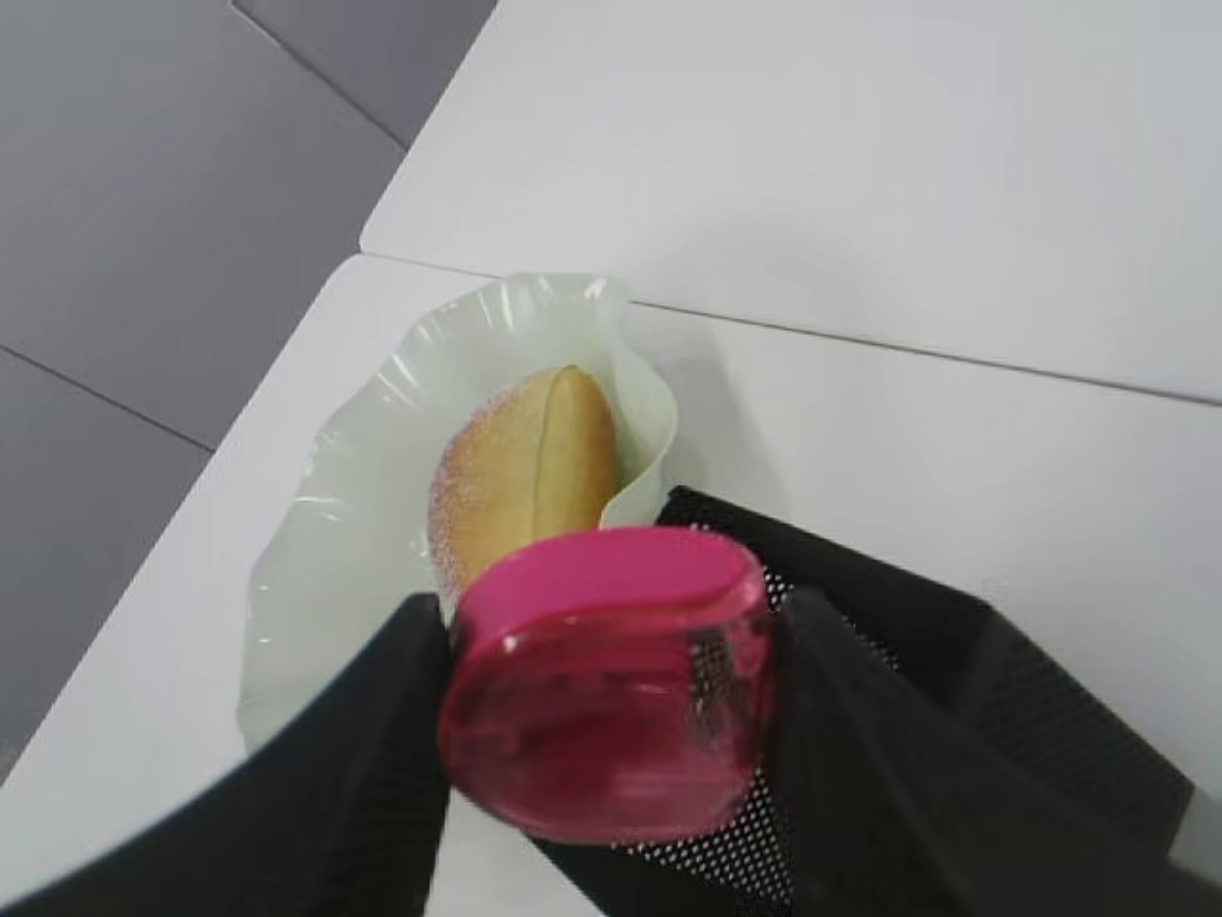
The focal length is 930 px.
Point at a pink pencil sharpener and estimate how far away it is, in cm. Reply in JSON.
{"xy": [608, 684], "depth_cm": 10.4}
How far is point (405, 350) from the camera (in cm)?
42.9
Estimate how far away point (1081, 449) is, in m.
0.255
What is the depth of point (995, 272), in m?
0.302
